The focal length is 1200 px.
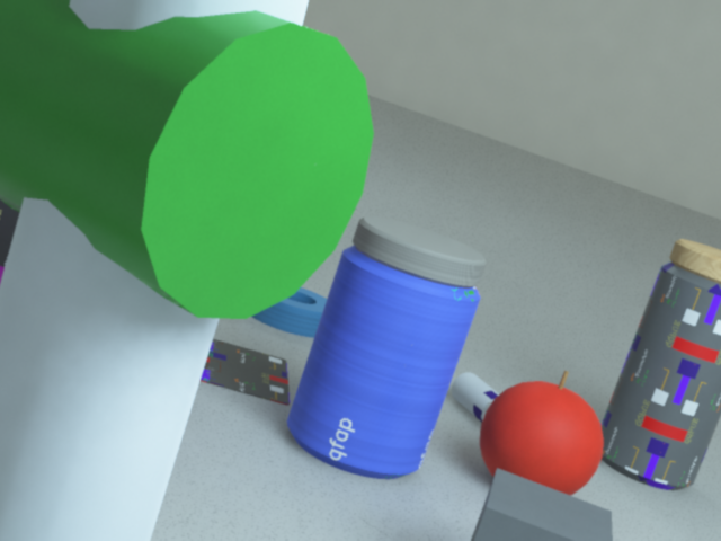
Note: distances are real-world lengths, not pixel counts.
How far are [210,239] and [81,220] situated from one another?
0.03m

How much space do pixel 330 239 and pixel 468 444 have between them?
0.43 meters

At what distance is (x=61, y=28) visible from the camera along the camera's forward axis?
0.922ft

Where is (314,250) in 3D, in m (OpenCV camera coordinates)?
(-0.012, -0.005, 0.305)

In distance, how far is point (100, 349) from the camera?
0.29m

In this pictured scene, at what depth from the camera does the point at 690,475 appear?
751mm

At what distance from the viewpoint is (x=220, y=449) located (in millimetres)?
583

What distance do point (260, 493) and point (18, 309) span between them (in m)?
0.27

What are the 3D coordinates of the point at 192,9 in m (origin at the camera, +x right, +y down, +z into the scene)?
(-0.038, -0.059, 0.271)

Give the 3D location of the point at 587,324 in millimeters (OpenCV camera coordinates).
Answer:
(234, 55, 1231)

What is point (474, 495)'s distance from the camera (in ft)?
2.08

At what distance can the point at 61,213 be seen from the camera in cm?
28.6

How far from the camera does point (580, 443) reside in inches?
24.75

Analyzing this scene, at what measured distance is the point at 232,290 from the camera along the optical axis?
288mm

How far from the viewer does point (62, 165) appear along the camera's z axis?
0.902 ft

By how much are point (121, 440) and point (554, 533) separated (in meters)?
0.22

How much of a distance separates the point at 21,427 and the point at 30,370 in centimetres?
1.5

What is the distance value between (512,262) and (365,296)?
0.91 metres
